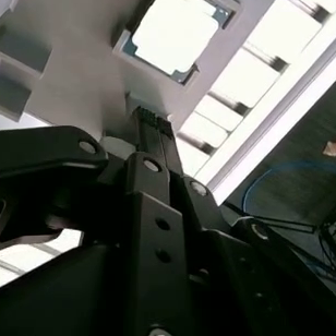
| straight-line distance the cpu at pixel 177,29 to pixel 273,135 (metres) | 0.12 |
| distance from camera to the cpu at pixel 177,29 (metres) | 0.27 |
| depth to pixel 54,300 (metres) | 0.07 |
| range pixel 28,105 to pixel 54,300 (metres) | 0.25 |
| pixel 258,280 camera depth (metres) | 0.09 |
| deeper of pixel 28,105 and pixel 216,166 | pixel 216,166 |
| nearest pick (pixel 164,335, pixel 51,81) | pixel 164,335 |
